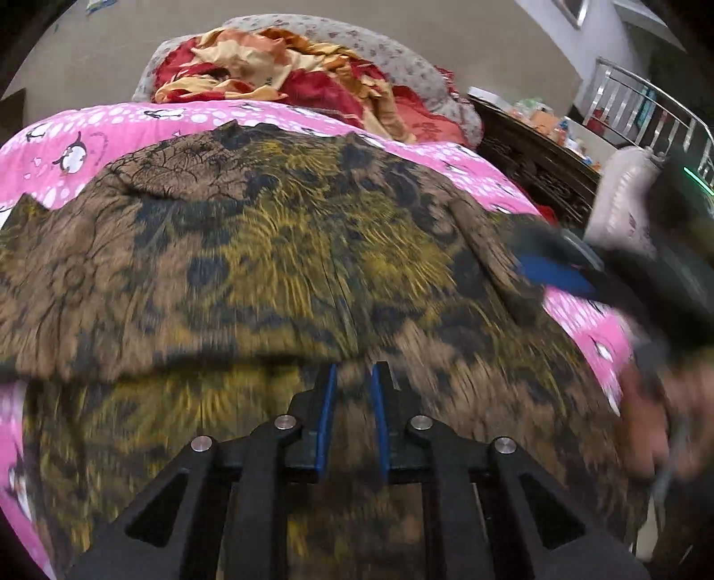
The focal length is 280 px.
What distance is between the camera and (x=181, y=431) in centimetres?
9.1

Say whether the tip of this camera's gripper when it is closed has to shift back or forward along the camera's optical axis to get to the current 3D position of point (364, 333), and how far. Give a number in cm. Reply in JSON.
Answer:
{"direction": "forward", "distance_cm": 3.0}

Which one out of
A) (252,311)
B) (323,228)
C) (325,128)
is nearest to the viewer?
(252,311)

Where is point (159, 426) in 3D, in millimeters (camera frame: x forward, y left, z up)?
(87, 86, -55)

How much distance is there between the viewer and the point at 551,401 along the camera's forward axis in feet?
0.571

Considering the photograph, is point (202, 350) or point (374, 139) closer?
point (202, 350)

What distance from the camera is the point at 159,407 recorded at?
0.092 metres

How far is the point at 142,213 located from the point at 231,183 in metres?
0.075

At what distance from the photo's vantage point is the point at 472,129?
3.095 feet

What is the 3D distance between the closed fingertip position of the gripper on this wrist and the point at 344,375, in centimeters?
1.3

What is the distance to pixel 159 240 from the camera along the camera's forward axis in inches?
5.46

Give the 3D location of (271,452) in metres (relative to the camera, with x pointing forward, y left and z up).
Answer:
(0.062, 0.022, -0.041)

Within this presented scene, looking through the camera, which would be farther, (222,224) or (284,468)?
(222,224)

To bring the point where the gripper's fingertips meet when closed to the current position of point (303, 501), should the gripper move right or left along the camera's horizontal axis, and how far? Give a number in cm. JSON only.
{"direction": "left", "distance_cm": 2.2}

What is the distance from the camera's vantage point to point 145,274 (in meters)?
0.126

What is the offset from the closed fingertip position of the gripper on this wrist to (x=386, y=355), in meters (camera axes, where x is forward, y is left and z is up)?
(0.026, -0.018, 0.002)

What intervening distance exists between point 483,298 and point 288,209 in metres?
0.181

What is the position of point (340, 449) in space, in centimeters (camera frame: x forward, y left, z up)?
(11.3, 0.7, -6.9)

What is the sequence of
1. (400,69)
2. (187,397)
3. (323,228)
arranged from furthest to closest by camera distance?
(400,69) > (323,228) > (187,397)

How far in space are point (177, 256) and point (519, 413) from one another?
0.820ft

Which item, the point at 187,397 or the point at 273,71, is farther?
the point at 273,71

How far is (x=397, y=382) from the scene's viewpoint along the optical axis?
0.148 m

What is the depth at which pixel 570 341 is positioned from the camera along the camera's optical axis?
22.6 cm

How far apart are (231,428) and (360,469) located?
61 millimetres

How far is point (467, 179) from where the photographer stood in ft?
1.413

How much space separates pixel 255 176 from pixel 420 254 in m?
0.151

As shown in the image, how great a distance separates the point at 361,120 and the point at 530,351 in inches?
28.26
